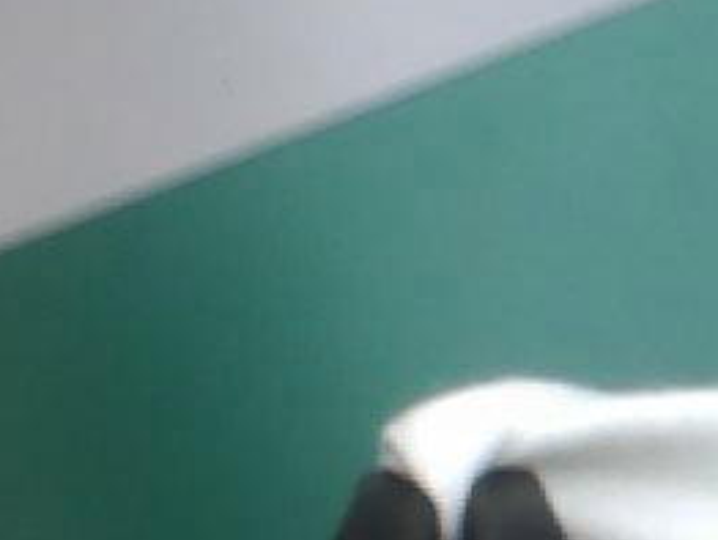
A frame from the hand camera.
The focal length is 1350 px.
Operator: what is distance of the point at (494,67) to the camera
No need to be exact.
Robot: It's 64 cm away.
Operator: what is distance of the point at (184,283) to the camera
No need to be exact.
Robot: It's 61 cm away.
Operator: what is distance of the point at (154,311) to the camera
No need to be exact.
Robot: It's 61 cm away.
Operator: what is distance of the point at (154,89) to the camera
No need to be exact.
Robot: It's 191 cm away.
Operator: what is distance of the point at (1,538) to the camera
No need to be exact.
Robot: It's 56 cm away.
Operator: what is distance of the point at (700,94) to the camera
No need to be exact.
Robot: It's 60 cm away.
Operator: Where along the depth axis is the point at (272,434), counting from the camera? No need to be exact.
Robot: I'd estimate 56 cm.
